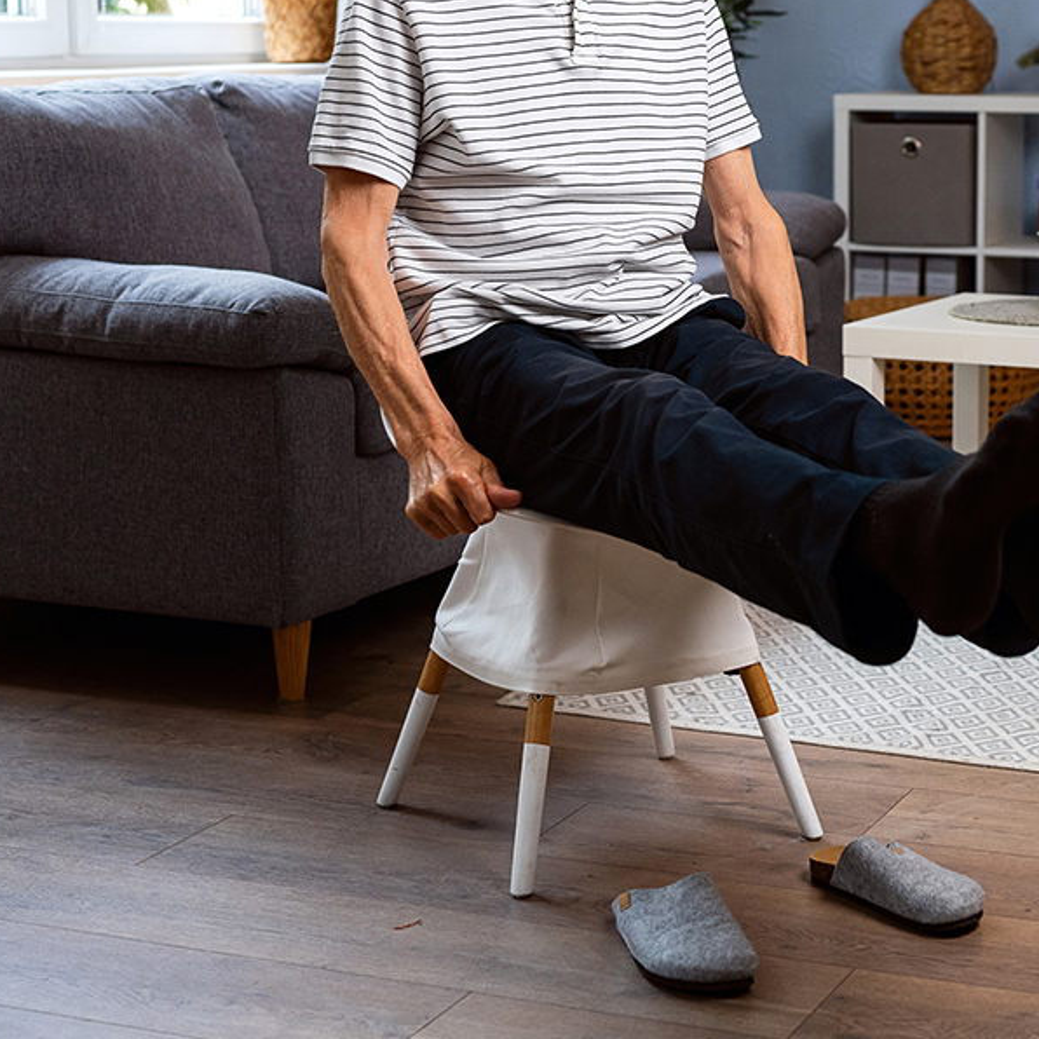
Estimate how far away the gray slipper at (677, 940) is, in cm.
184.1
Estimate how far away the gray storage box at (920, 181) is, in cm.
492.6
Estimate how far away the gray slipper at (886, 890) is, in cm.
196.3
